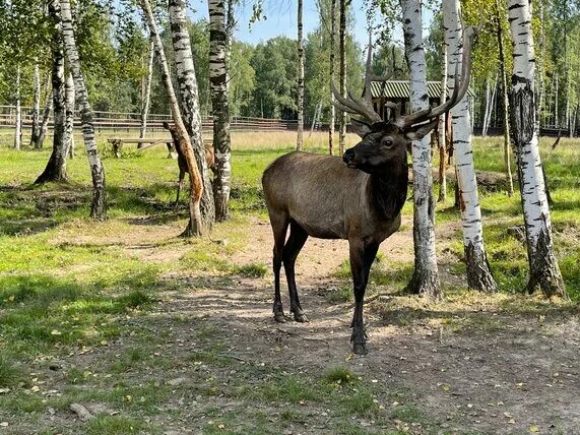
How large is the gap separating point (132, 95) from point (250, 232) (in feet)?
236

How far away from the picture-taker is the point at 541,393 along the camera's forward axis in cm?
553

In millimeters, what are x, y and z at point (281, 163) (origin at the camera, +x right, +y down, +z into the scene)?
(-89, -746, 8323)

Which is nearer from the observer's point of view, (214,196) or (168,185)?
(214,196)

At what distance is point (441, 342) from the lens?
7.01 m

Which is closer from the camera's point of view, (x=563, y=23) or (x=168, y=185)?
(x=168, y=185)

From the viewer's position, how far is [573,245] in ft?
37.8

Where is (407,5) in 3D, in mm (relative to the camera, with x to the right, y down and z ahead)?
(1630, -2935, 8132)

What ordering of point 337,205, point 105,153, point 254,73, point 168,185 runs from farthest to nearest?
point 254,73 → point 105,153 → point 168,185 → point 337,205

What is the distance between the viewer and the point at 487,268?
347 inches

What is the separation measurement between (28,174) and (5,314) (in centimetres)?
1351

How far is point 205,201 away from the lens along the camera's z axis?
44.1ft

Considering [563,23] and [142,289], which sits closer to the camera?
[142,289]

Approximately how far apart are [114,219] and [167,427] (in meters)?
10.4

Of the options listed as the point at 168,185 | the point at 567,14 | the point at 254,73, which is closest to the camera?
the point at 168,185

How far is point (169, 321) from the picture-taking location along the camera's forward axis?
799cm

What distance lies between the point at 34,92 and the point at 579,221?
3433 cm

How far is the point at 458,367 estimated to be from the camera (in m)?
6.26

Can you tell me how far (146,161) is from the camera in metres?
25.9

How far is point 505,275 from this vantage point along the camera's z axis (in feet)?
34.5

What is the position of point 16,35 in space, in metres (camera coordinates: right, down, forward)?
(-7.78, -5.30, 18.54)

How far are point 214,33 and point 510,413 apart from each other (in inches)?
422

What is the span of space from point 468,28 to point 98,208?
34.7 feet
